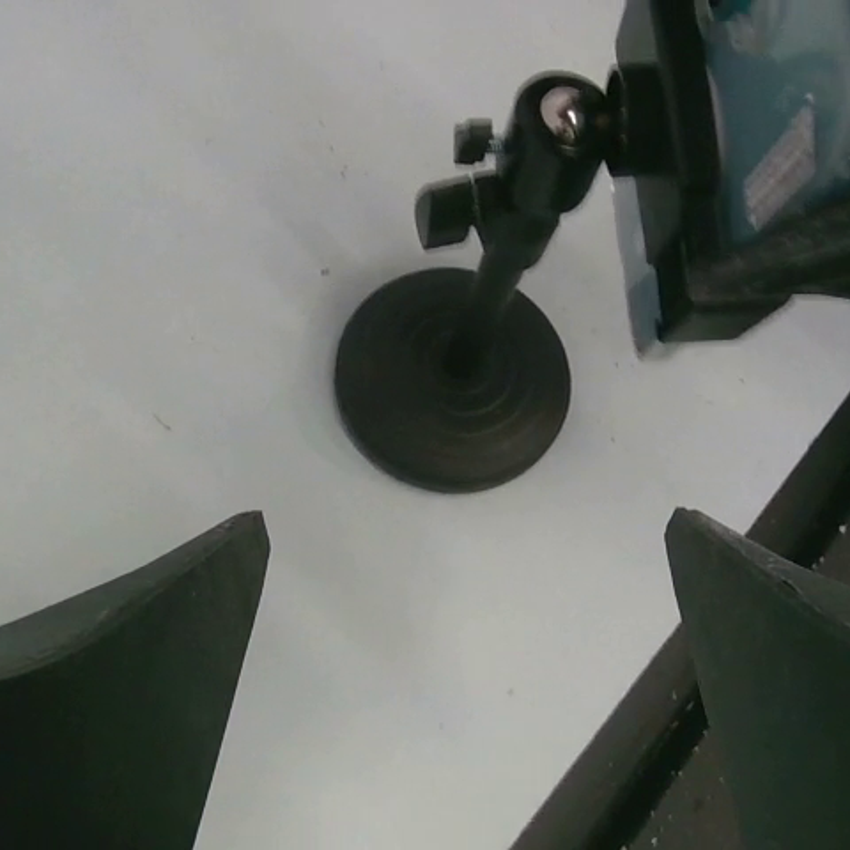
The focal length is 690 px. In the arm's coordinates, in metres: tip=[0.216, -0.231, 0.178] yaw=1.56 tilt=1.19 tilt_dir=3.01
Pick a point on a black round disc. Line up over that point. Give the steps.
Black round disc: at (445, 432)
Going straight down, the gripper lands at: (359, 577)
Gap right in the image ≈ 0.035 m
Gap up in the image ≈ 0.065 m
Image right, in the arm's axes = (cos(yaw), sin(yaw)) = (cos(1.56), sin(1.56)) = (0.011, 1.000)
Image up, in the arm's axes = (-sin(yaw), cos(yaw)) = (-1.000, 0.011)
Move = gap right × image right + gap up × image up = 0.035 × (0.011, 1.000) + 0.065 × (-1.000, 0.011) = (-0.065, 0.036) m
Goal = tip + move = (0.216, -0.231) + (-0.065, 0.036) = (0.151, -0.195) m
Distance to move = √((-0.065)² + 0.036²) = 0.074 m
Already lined up (within 0.02 m)? 0.074 ≥ 0.02, so no
